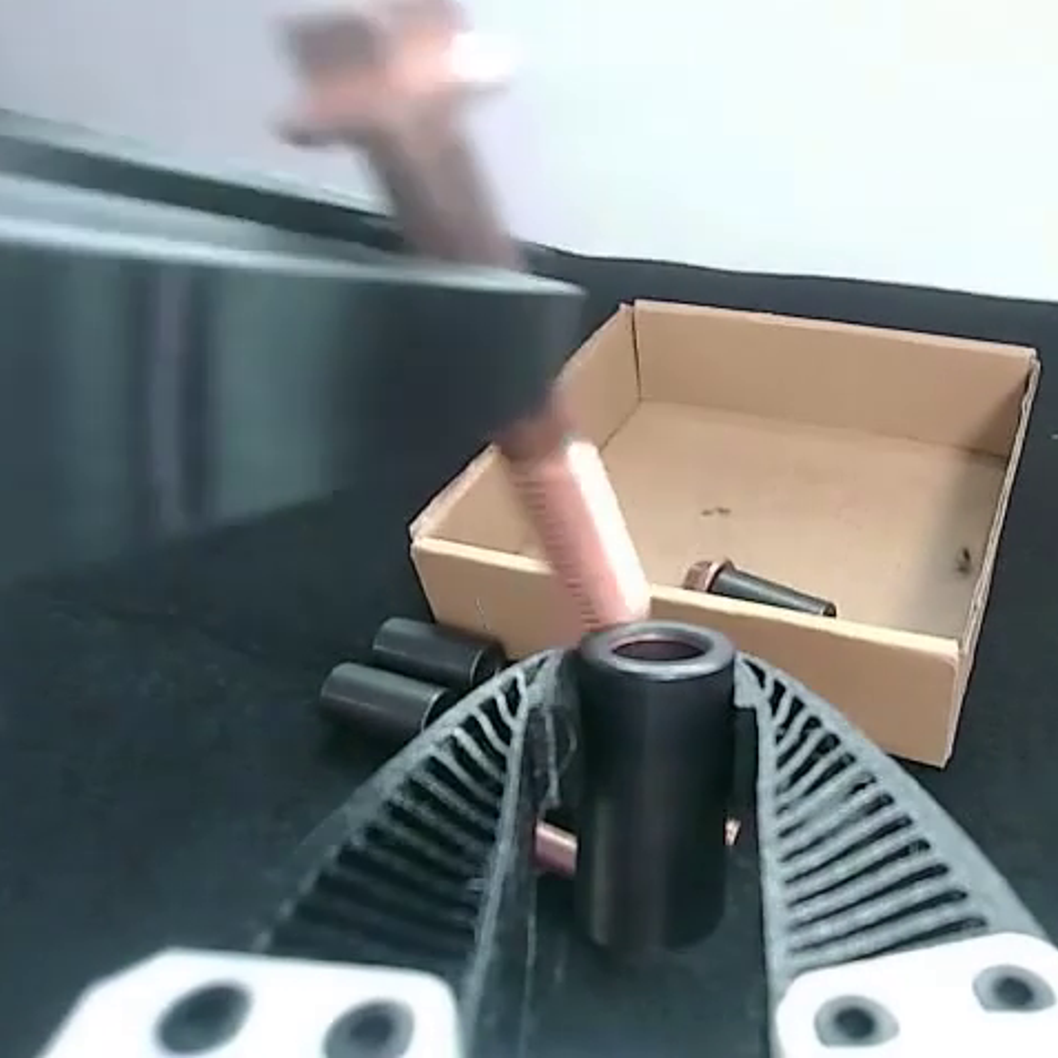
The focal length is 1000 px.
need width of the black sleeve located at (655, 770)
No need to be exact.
0.02 m.
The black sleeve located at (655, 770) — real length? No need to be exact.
0.04 m.
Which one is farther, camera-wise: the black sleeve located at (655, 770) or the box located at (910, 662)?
The box.
